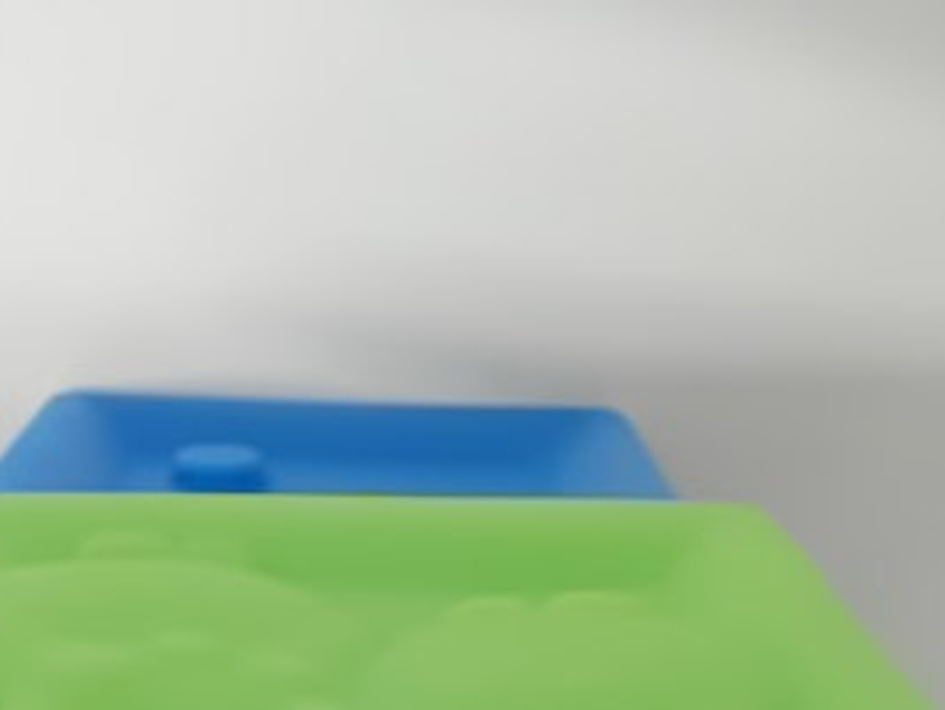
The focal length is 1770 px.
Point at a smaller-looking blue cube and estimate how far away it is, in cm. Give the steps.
Position in the image: (96, 438)
Edges: (16, 441), (646, 448)
Size in the image = sqrt((646 - 16)**2 + (448 - 441)**2) = 630 px
Actual size ~ 5.4 cm
Distance from the camera = focal length * actual size / size in the image = 1770 * 5.4 / 630 = 15.2 cm
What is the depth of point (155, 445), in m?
0.15
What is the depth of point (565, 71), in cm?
15.4
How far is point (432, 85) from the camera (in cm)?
15.5
